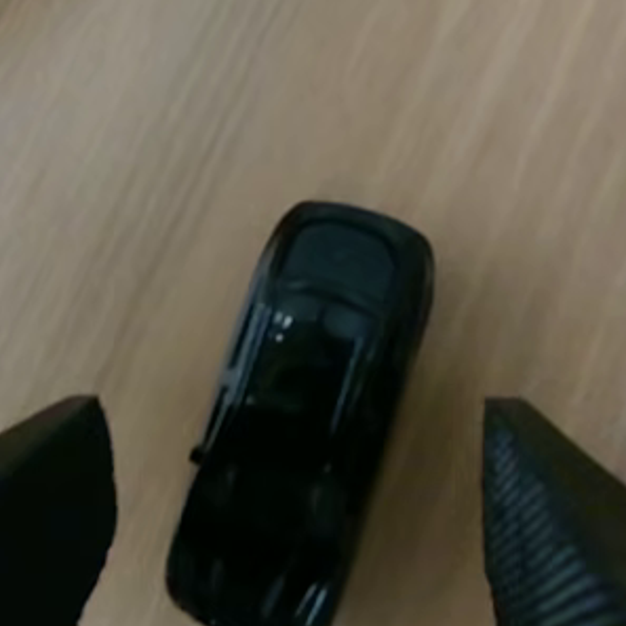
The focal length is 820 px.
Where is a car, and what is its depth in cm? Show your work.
Location: (334, 317)
Edge pixels: (215, 397), (382, 449)
Apparent size = sqrt((382 - 215)**2 + (449 - 397)**2) = 175 px
True size ~ 2.6 cm
Distance = focal length * true size / apparent size = 820 * 2.6 / 175 = 12.2 cm
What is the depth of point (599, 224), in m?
0.141
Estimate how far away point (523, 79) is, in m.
0.147
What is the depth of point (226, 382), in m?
0.125
